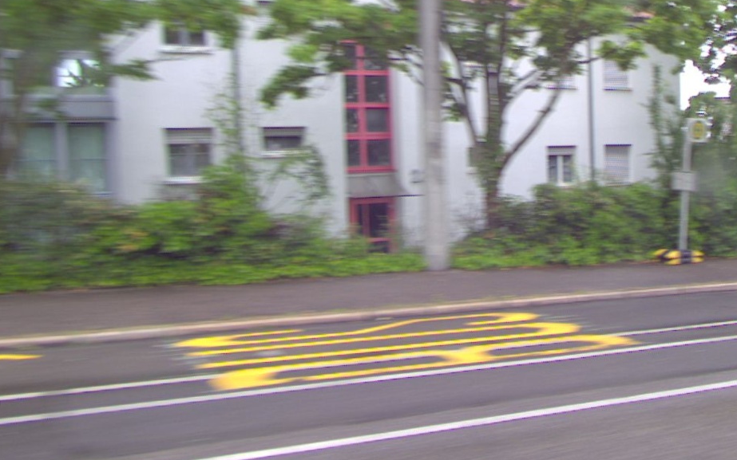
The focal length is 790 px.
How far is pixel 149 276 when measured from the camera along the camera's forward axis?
10804 mm

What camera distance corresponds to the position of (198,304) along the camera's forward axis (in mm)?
8988

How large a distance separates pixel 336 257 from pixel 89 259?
324cm

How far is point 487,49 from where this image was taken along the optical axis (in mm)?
12907

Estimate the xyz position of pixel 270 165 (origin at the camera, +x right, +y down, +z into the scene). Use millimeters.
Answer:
(-2137, -1403, 17934)

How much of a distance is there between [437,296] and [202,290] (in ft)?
9.65

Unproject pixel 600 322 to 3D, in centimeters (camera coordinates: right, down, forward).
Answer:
(252, 97, 833)

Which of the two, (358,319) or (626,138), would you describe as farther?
(626,138)

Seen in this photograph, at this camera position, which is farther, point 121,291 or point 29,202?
point 29,202

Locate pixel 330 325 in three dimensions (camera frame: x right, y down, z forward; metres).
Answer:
(-0.38, 0.97, 8.49)

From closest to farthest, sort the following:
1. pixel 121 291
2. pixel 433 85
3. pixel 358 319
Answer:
pixel 358 319 < pixel 121 291 < pixel 433 85

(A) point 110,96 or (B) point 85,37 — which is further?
(A) point 110,96

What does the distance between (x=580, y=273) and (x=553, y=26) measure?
4.88 meters

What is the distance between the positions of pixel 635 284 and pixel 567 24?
4.31 m

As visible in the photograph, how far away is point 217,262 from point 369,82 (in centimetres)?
1376

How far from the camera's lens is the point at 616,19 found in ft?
32.1

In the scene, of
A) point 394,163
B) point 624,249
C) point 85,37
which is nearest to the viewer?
point 85,37

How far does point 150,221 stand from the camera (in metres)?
10.6

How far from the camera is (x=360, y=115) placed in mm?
19740

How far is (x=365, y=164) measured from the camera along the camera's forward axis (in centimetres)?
1972

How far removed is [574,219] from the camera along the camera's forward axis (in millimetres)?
13616

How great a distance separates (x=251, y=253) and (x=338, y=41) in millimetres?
3452

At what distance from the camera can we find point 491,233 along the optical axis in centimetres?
1285
